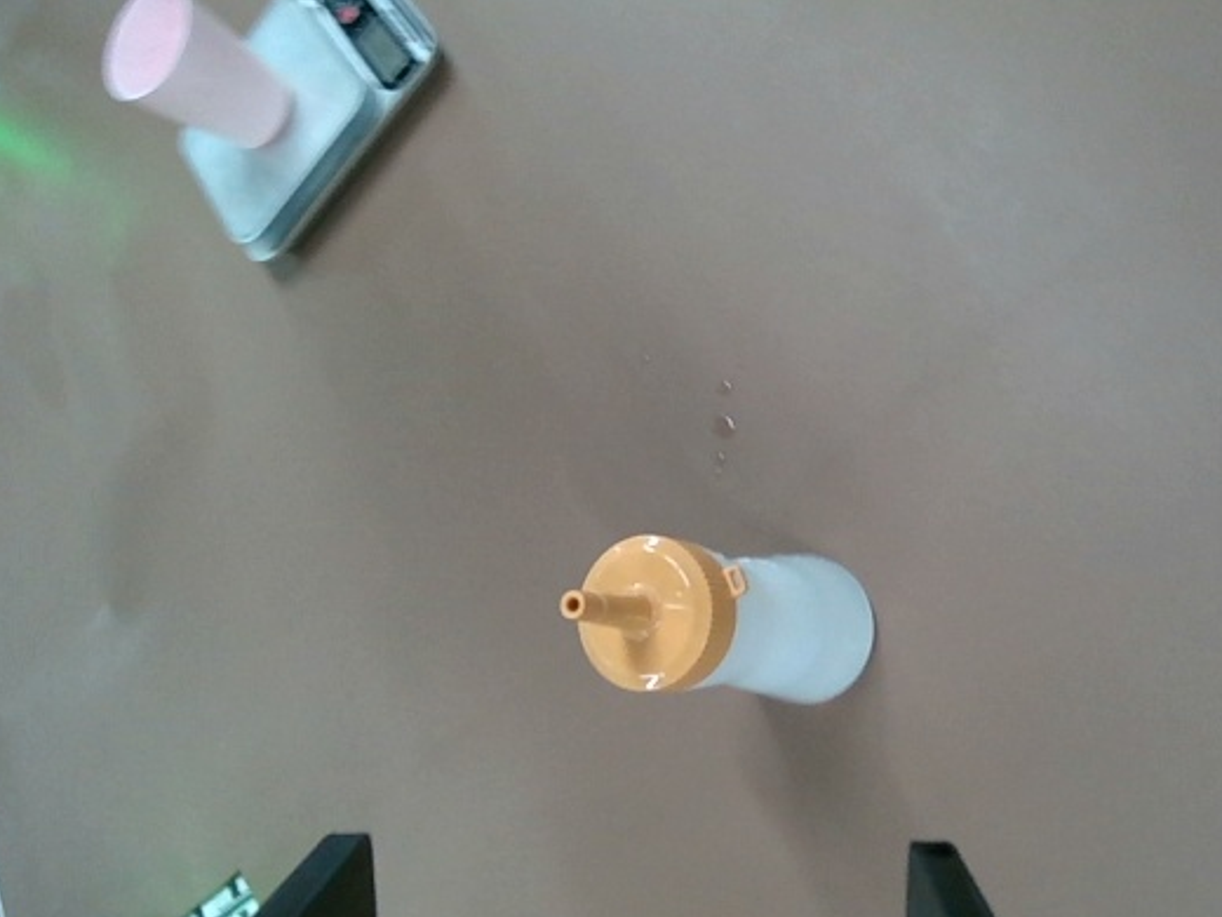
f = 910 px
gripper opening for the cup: 67 millimetres
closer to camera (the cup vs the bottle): The bottle
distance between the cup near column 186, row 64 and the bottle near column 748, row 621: 511 millimetres
